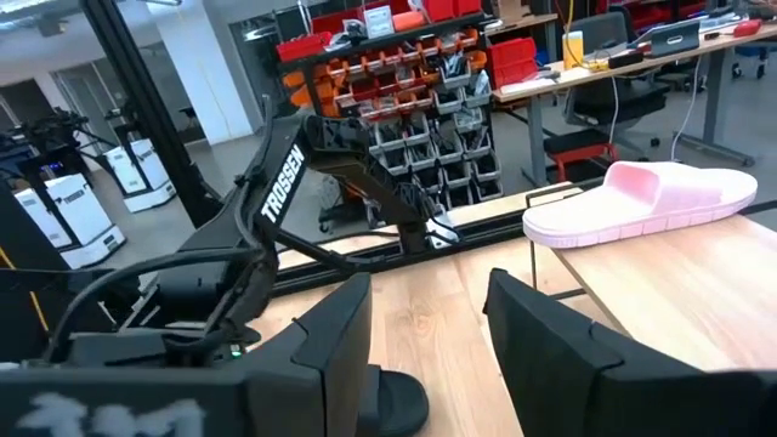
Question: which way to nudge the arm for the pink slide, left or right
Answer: Right

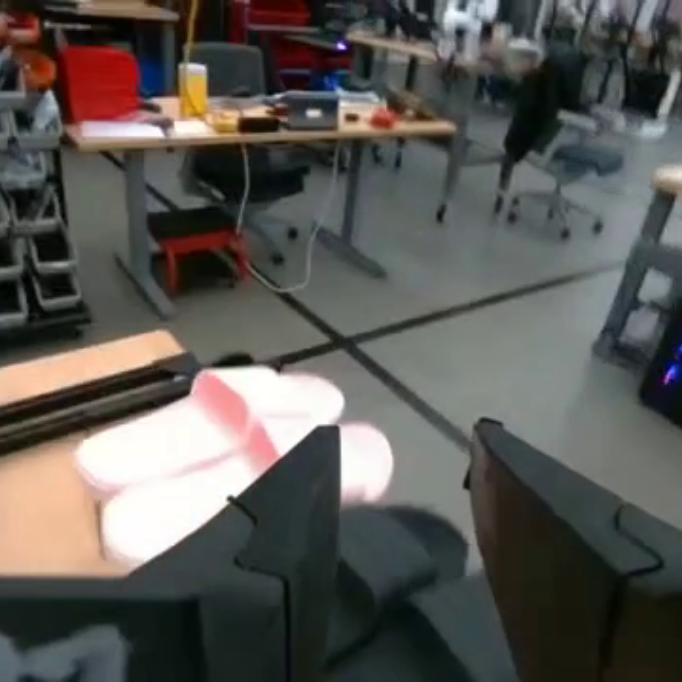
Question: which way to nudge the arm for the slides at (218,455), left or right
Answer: Left

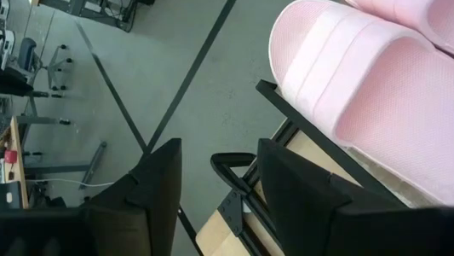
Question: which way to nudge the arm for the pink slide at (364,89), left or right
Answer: Right

